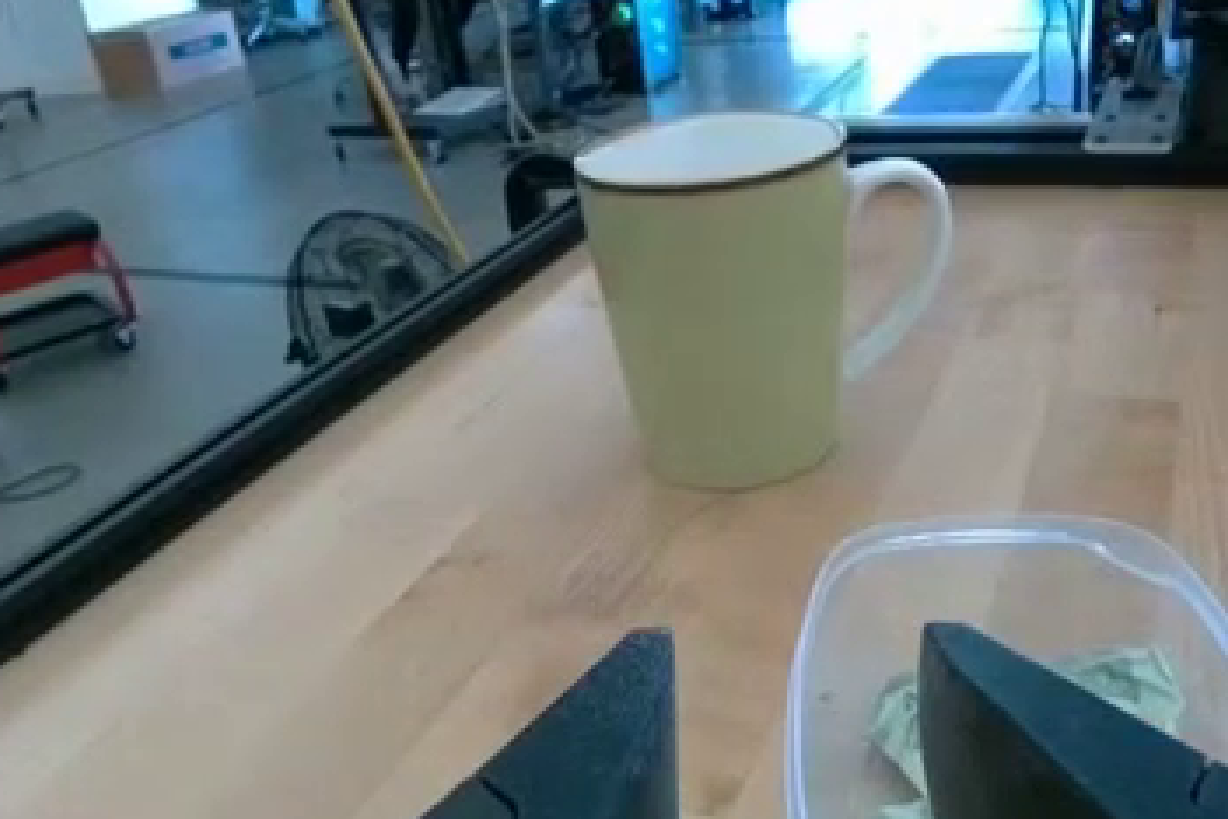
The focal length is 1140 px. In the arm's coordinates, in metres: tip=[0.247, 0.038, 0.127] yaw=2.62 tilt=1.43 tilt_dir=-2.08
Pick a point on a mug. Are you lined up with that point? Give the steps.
Mug: pixel (725, 194)
Spot straight below the gripper: below the image
Gap right in the image ≈ 0.000 m
Gap up in the image ≈ 0.265 m
Image right, in the arm's axes = (cos(yaw), sin(yaw)) = (cos(2.62), sin(2.62)) = (-0.867, 0.498)
Image up, in the arm's axes = (-sin(yaw), cos(yaw)) = (-0.498, -0.867)
Move = gap right × image right + gap up × image up = 0.000 × (-0.867, 0.498) + 0.265 × (-0.498, -0.867) = (-0.132, -0.230) m
Goal = tip + move = (0.247, 0.038) + (-0.132, -0.230) = (0.115, -0.192) m
Length of the move = √((-0.132)² + (-0.230)²) = 0.265 m
Lined up (within 0.02 m)? 0.265 ≥ 0.02, so no
